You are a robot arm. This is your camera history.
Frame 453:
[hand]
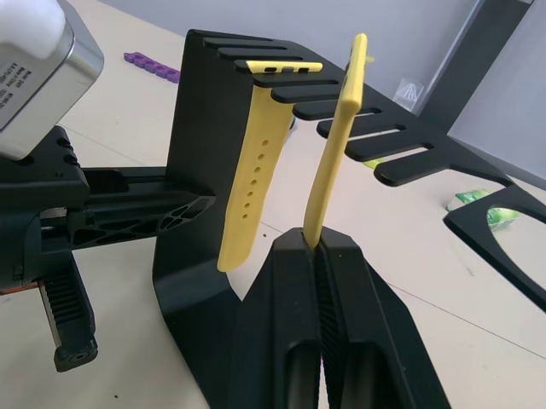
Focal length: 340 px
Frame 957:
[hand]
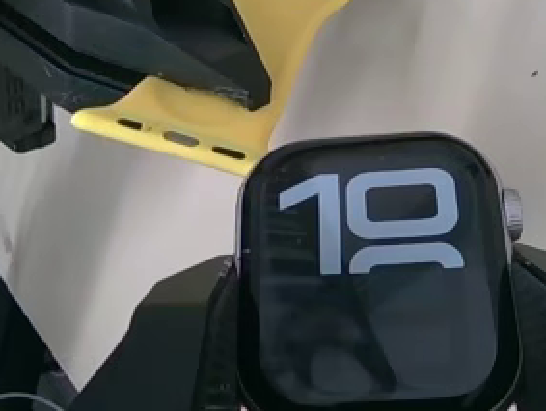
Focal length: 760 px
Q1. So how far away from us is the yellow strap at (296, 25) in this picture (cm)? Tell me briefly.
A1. 15.7 centimeters from the camera.

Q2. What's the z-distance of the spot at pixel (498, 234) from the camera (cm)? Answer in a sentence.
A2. It's roughly 9.2 centimeters from the lens.

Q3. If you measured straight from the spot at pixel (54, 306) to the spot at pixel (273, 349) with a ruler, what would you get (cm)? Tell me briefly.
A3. About 24.6 centimeters apart.

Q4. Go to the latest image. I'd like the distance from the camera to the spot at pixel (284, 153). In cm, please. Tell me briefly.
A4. Around 10.2 centimeters.

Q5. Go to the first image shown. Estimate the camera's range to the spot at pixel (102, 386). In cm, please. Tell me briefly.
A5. Around 17.7 centimeters.

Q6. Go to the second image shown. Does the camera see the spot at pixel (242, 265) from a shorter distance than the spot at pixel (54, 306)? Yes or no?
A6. yes

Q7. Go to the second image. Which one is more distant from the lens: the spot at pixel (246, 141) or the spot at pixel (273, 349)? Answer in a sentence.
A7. I think the spot at pixel (246, 141).

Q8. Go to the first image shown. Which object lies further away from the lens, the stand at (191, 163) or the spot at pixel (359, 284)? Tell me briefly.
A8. Looks like the stand at (191, 163).

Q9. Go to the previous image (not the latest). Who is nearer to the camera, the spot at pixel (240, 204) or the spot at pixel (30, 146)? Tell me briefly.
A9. Should be the spot at pixel (30, 146).

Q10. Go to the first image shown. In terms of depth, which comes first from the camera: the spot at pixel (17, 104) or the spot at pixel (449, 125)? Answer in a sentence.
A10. The spot at pixel (17, 104) is closest.

